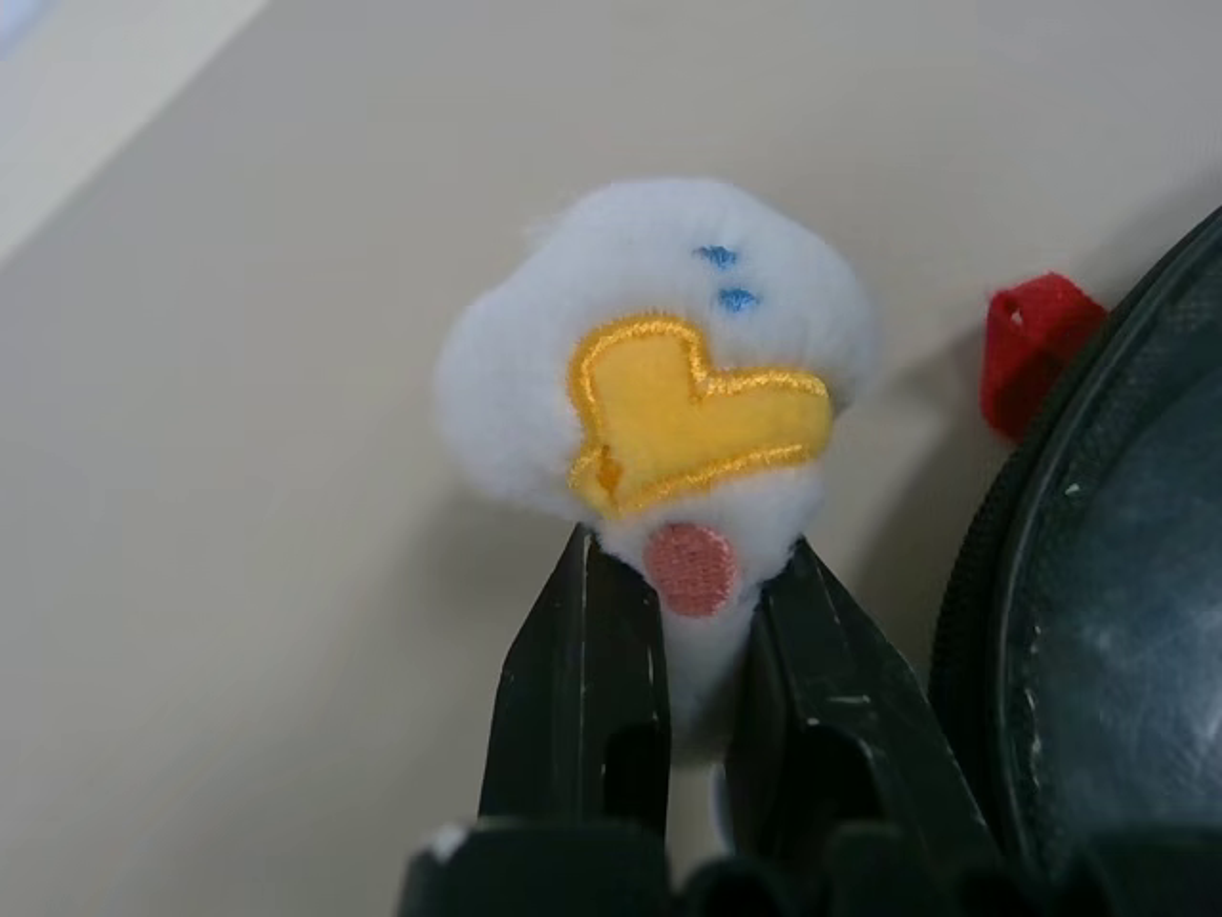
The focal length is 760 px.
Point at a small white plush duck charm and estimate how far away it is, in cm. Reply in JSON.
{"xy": [650, 344], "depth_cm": 7.6}
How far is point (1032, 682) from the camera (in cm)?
8.8
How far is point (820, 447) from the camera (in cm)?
7.7
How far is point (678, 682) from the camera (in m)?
0.074
